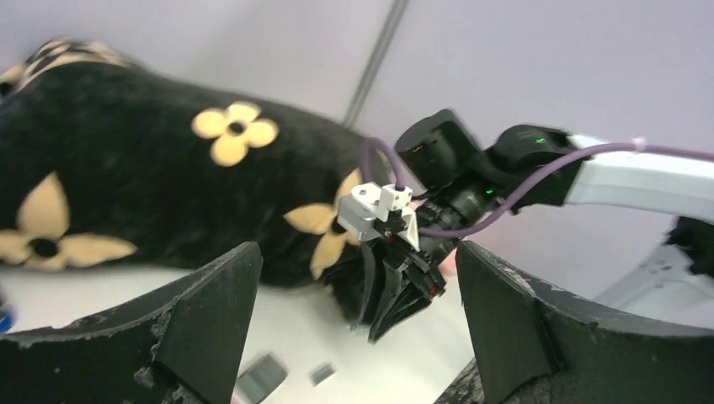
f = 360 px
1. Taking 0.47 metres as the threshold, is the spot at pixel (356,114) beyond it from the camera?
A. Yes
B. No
A
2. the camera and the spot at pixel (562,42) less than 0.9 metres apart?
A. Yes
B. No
A
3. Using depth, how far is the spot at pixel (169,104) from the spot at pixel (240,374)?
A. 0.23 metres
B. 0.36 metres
B
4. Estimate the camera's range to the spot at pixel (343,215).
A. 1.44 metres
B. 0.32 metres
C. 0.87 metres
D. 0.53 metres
B
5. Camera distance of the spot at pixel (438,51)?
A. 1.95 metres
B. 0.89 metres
B
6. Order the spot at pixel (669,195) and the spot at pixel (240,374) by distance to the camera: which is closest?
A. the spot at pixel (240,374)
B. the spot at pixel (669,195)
B
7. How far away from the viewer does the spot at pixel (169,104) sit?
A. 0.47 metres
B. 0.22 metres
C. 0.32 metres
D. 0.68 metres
A
